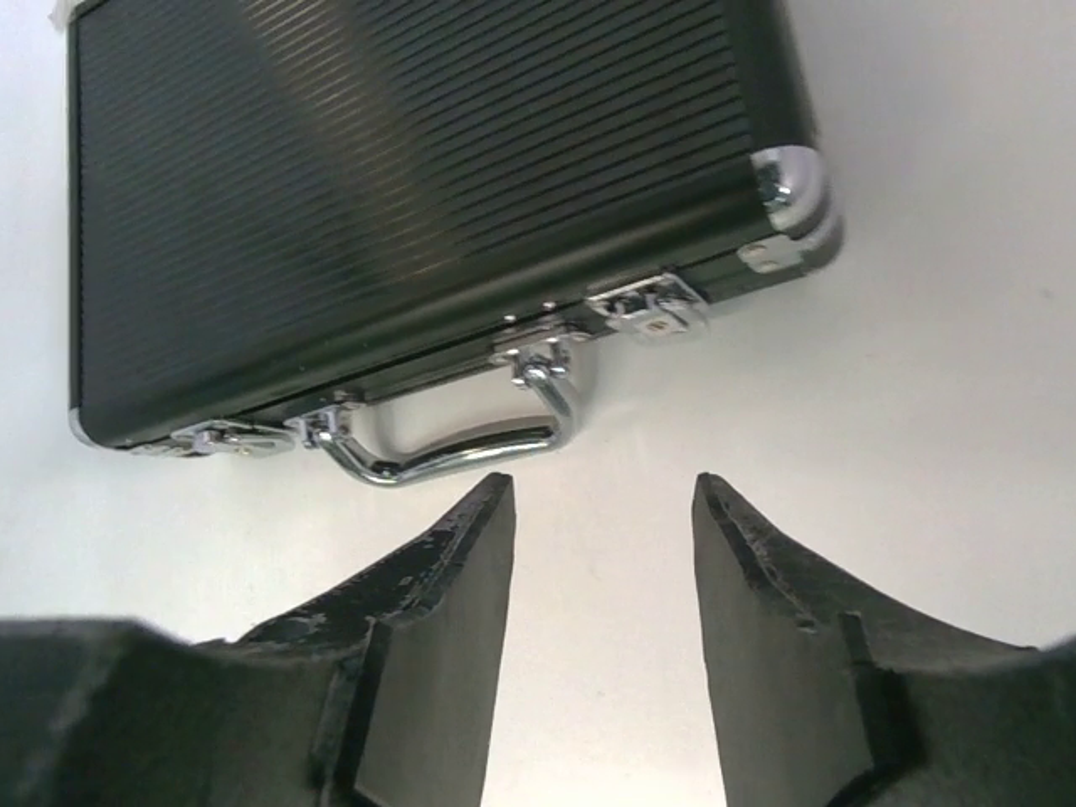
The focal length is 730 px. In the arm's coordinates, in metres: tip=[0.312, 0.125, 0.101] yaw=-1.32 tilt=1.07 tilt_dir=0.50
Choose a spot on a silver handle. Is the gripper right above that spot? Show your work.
Silver handle: pixel (518, 437)
Spot straight below the gripper: (726, 488)
Offset right in the image: about -0.076 m
Offset up in the image: about 0.018 m
Image right, in the arm's axes = (cos(yaw), sin(yaw)) = (cos(-1.32), sin(-1.32)) = (0.248, -0.969)
Image up, in the arm's axes = (-sin(yaw), cos(yaw)) = (0.969, 0.248)
Move = offset right * image right + offset up * image up = -0.076 * (0.248, -0.969) + 0.018 * (0.969, 0.248) = (-0.001, 0.078) m
New position = tip + move = (0.312, 0.125) + (-0.001, 0.078) = (0.311, 0.203) m
Length of the move = sqrt((-0.001)^2 + 0.078^2) = 0.078 m
Lined up (within 0.02 m)? 0.078 >= 0.02, so no
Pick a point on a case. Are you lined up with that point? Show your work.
Case: pixel (409, 192)
Spot straight below the gripper: (726, 488)
Offset right in the image: about -0.082 m
Offset up in the image: about 0.091 m
Image right, in the arm's axes = (cos(yaw), sin(yaw)) = (cos(-1.32), sin(-1.32)) = (0.248, -0.969)
Image up, in the arm's axes = (-sin(yaw), cos(yaw)) = (0.969, 0.248)
Move = offset right * image right + offset up * image up = -0.082 * (0.248, -0.969) + 0.091 * (0.969, 0.248) = (0.068, 0.102) m
New position = tip + move = (0.312, 0.125) + (0.068, 0.102) = (0.380, 0.227) m
Length of the move = sqrt(0.068^2 + 0.102^2) = 0.123 m
Lined up (within 0.02 m)? 0.123 >= 0.02, so no
